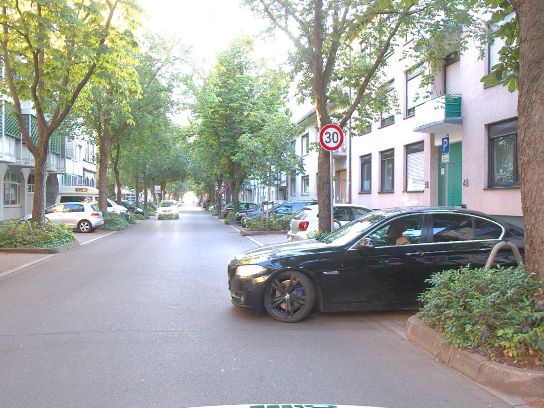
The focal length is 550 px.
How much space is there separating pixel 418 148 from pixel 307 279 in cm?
1650

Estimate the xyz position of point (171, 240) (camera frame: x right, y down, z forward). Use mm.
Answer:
(-4010, 1390, 21974)

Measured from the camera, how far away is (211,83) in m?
30.9

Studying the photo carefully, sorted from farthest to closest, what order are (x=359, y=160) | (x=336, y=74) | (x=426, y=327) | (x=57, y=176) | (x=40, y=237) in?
(x=57, y=176)
(x=359, y=160)
(x=40, y=237)
(x=336, y=74)
(x=426, y=327)

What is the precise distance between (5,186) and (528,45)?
104 feet

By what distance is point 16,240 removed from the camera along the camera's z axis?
16814 millimetres

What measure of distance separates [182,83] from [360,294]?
26546 millimetres

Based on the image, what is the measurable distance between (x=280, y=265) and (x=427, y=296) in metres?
1.90

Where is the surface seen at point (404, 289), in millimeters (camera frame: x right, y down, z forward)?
(1735, 1063, 7219)

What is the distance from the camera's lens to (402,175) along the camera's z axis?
78.9ft

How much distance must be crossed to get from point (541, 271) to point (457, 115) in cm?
1433

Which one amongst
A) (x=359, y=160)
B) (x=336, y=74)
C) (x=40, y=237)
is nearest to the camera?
(x=336, y=74)

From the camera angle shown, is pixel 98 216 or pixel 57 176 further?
pixel 57 176

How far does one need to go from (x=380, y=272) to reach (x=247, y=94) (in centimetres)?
3026

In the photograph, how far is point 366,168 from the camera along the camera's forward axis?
30.2 meters

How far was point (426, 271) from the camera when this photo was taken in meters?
7.38

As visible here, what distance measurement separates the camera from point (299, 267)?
7.15m

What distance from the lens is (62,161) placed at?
137 ft

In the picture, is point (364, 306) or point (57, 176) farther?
point (57, 176)

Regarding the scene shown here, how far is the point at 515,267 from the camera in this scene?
226 inches

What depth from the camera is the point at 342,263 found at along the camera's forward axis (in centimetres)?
719

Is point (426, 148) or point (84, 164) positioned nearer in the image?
point (426, 148)

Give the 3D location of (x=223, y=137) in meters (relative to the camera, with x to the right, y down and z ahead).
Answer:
(-3.47, -4.53, 39.20)
